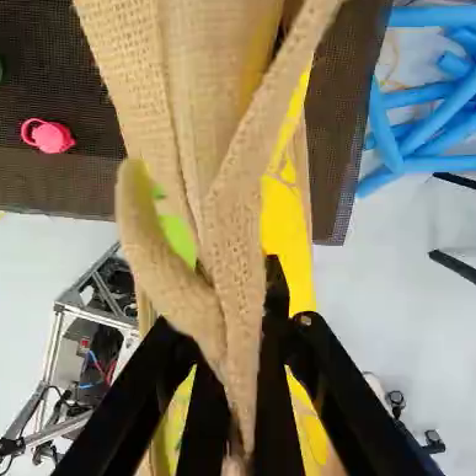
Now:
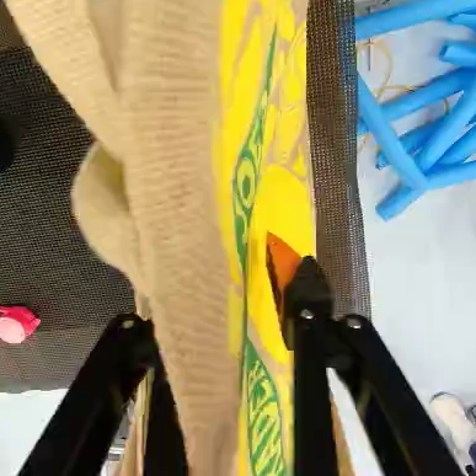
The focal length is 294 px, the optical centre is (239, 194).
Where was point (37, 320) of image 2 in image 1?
[73, 140]
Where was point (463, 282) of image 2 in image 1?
[408, 271]
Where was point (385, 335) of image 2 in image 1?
[333, 306]
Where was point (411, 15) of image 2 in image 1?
[424, 17]
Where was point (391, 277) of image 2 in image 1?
[351, 253]
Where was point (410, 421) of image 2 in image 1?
on the gripper
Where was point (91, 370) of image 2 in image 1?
on the gripper
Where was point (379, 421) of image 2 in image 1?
on the gripper
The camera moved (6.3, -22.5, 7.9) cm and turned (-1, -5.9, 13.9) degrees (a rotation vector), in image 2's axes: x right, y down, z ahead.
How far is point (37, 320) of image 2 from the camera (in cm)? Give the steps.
In image 1: (73, 140)
Lens distortion: small
Corrected for the turn = (73, 140) rotated by (1, 5.9, -13.9) degrees = (102, 174)
Disparity in y = 174 - 320 = -146 px
Pixels from centre = 174 - 194 = -20 px
Depth = (focal length * move down - pixels from centre * move ahead) / disparity = (294 * (-22.5) - (-20) * 7.9) / (-146) = (-6615 - (-158)) / (-146) = -6457 / (-146) = 44.2 cm
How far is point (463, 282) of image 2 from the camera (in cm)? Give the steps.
In image 1: (408, 271)
Lens distortion: small
Corrected for the turn = (408, 271) rotated by (1, 5.9, -13.9) degrees = (464, 221)
Disparity in y = 221 - 282 = -61 px
Pixels from centre = 221 - 194 = 27 px
Depth = (focal length * move down - pixels from centre * move ahead) / disparity = (294 * (-22.5) - 27 * 7.9) / (-61) = (-6615 - 213.3) / (-61) = -6828.3 / (-61) = 111.9 cm
